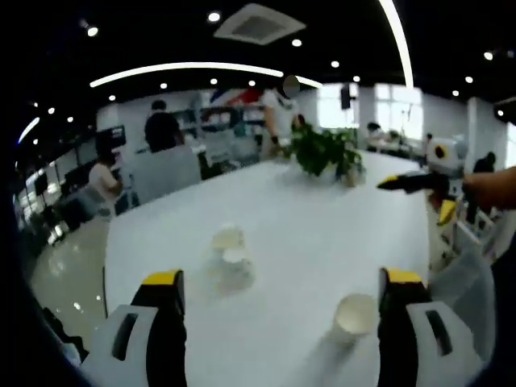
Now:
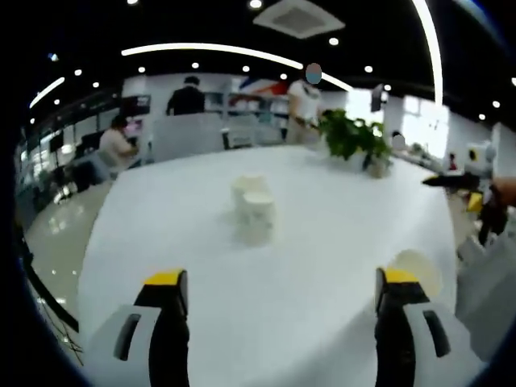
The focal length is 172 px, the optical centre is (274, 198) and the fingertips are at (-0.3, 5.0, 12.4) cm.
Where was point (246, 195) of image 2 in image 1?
[225, 255]
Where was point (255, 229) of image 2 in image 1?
[236, 279]
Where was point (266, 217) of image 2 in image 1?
[243, 270]
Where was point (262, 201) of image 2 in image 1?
[238, 259]
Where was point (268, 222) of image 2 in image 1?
[245, 271]
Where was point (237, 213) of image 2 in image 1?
[221, 262]
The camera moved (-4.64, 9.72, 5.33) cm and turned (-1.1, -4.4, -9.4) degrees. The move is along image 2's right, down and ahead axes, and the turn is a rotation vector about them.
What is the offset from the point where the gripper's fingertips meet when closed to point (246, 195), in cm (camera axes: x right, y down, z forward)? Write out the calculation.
Same point in image 1: (225, 255)
Lens distortion: small
Without the rotation = (225, 255) rotated by (1.1, 4.4, 9.4) degrees = (231, 243)
Parallax in y = 243 - 195 = 48 px
Pixels from centre = 243 - 198 = 45 px
Depth = (focal length × move down - pixels from centre × move ahead) / parallax = (172 × 9.72 - 45 × 5.33) / 48 = (1671.84 - 239.85) / 48 = 1431.99 / 48 = 29.8 cm
Right of the camera ≈ -5.0 cm
Down from the camera ≈ -0.5 cm
Offset = (right, down, depth) - fingertips = (-5.0, -0.5, 29.8) - (-0.3, 5.0, 12.4) = (-4.7, -5.5, 17.4) cm
Would the fingertips close on that exact spot? no
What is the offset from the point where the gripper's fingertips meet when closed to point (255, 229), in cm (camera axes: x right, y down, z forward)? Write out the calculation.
Same point in image 1: (236, 279)
Lens distortion: too large to triangulate
Depth ≈ 28.9 cm
Right of the camera = (x - centre x) × depth / focal length = (255 - 274) × 28.9 / 172 = -3.2 cm
Down from the camera = (y - centre y) × depth / focal length = (229 - 198) × 28.9 / 172 = 5.2 cm
Offset = (right, down, depth) - fingertips = (-3.2, 5.2, 28.9) - (-0.3, 5.0, 12.4) = (-2.9, 0.2, 16.5) cm
Would the fingertips close on that exact spot? no
